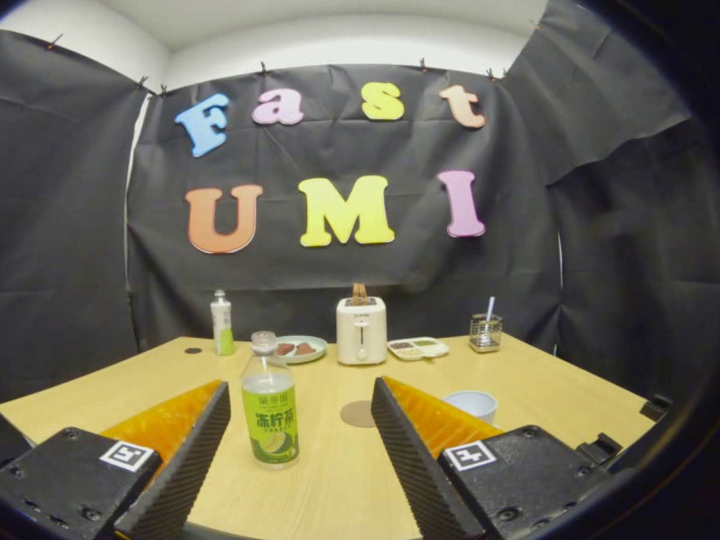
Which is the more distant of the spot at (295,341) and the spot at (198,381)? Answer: The spot at (295,341) is deeper.
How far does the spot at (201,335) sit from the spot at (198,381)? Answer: About 48.6 cm, straight-line.
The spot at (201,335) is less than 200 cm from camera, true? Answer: Yes
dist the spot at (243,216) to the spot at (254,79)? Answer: Best guess: 76.3 cm.
